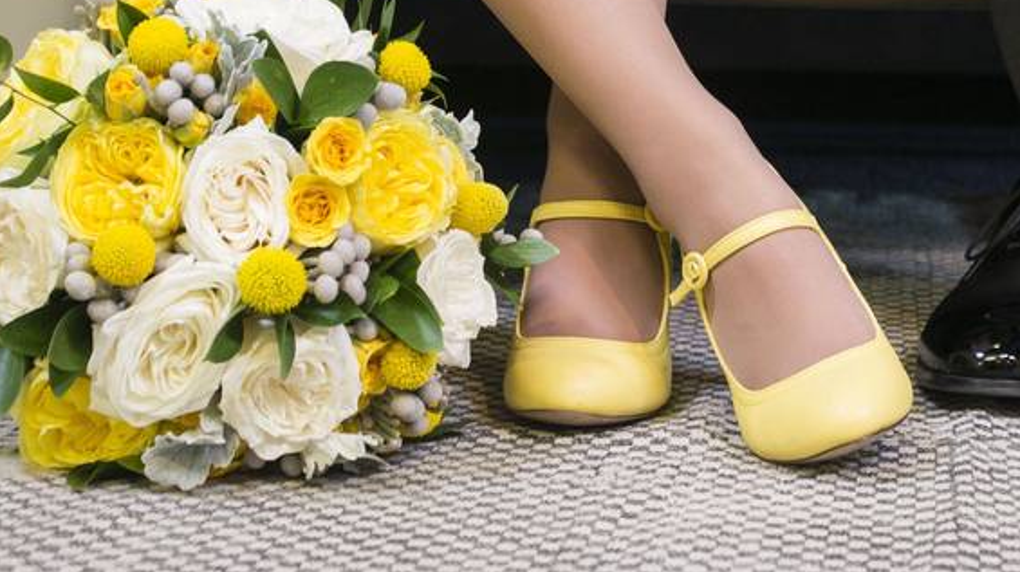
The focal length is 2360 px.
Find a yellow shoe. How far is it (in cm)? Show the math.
Location: (813, 390)
Edges: (719, 240), (858, 448)
Span in pixels = sqrt((858 - 719)**2 + (448 - 240)**2) = 250 px
Real span ~ 12.3 cm
Depth = focal length * real span / span in pixels = 2360 * 12.3 / 250 = 116.1 cm
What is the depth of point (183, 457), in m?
1.138
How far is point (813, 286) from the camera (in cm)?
118.5
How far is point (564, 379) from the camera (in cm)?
120.6
